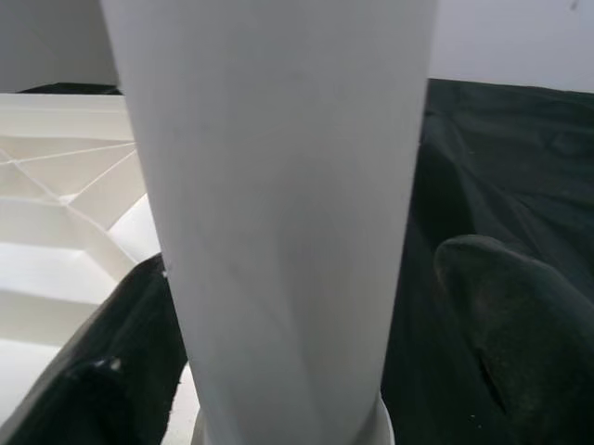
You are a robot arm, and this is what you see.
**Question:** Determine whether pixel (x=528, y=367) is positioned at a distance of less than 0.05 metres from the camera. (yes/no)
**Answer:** No

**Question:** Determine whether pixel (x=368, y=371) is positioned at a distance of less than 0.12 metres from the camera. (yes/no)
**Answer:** Yes

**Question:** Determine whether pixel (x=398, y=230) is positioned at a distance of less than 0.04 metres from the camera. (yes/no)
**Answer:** No

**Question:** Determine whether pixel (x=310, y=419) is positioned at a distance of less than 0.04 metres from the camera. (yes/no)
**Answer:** No

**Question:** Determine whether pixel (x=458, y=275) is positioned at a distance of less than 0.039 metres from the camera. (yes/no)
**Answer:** No

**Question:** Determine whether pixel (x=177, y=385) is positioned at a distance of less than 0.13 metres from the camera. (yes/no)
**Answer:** Yes

